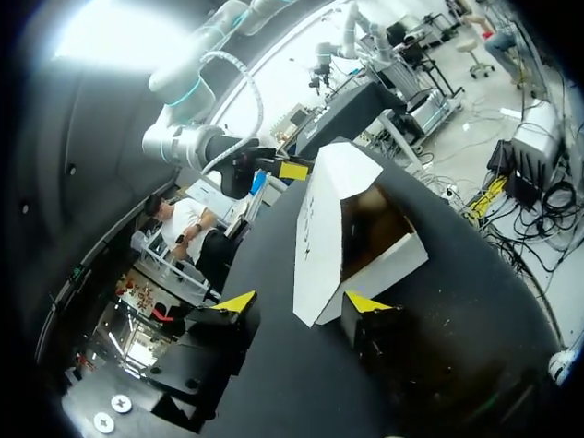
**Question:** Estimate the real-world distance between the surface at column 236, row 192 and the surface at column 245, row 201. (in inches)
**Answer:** 59 in.

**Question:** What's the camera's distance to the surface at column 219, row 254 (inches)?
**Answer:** 55 in.

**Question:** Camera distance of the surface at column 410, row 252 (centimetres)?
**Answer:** 14 cm.

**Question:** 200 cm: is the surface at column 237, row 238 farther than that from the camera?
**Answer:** No.

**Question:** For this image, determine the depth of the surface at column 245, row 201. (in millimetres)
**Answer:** 1789 mm.

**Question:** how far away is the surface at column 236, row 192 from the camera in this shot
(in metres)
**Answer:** 0.34 m.

